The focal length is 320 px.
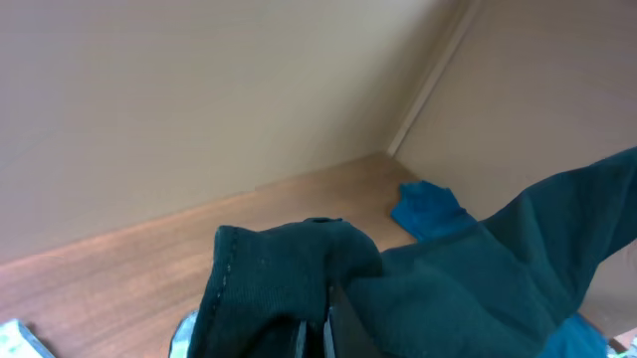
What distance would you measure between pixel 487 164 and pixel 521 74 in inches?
10.15

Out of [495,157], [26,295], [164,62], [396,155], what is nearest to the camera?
[164,62]

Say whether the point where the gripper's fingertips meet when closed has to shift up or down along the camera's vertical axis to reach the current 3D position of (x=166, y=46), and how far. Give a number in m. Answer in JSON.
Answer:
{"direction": "up", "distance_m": 0.248}

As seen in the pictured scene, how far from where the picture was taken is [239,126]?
71.6cm

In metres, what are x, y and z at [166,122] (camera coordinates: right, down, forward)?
(-0.288, -0.108, 0.608)

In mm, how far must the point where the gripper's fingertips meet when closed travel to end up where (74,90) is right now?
558

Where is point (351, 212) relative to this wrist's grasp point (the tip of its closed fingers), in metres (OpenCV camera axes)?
(0.094, 0.059, 0.826)

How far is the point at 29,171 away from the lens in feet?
1.711

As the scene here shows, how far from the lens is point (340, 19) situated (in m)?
0.676

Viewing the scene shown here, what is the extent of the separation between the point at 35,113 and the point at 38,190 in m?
0.154

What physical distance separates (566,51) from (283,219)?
30.60 inches

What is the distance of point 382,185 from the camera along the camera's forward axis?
1.048 meters

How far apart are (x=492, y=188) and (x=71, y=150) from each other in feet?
3.317

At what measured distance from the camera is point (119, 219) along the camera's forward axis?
27.35 inches

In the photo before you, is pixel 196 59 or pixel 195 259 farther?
pixel 195 259

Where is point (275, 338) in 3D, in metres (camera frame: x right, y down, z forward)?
(-0.008, 0.030, 0.061)

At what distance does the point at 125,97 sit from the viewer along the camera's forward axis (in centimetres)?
53.3

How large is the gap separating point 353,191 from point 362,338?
93.5 cm

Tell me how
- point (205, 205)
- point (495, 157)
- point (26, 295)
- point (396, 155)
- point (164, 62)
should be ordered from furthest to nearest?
point (396, 155) > point (495, 157) > point (205, 205) > point (26, 295) > point (164, 62)

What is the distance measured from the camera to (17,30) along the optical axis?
401 mm

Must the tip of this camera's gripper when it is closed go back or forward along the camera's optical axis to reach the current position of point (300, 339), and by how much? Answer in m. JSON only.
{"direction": "back", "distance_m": 0.033}

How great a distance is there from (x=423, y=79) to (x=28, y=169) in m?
0.990

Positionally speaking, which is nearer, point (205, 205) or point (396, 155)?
point (205, 205)

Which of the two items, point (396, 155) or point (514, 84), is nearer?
point (514, 84)

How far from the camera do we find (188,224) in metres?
0.770

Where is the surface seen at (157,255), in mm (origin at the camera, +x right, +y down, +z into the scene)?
(-348, 162, 693)

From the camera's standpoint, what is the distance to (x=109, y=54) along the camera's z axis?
0.474 m
